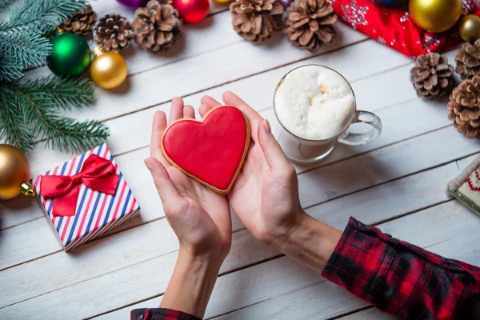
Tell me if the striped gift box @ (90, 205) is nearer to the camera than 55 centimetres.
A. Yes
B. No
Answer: B
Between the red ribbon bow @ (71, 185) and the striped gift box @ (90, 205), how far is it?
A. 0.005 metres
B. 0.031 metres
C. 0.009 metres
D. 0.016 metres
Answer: B
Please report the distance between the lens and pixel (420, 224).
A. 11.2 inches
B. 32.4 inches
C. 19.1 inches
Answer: B
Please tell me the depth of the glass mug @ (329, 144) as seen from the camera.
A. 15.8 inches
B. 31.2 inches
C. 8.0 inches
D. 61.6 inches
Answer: B
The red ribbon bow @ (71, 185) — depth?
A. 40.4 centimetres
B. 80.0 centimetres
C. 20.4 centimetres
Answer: B
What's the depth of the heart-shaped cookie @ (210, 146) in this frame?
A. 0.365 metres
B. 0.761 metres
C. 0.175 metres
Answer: B
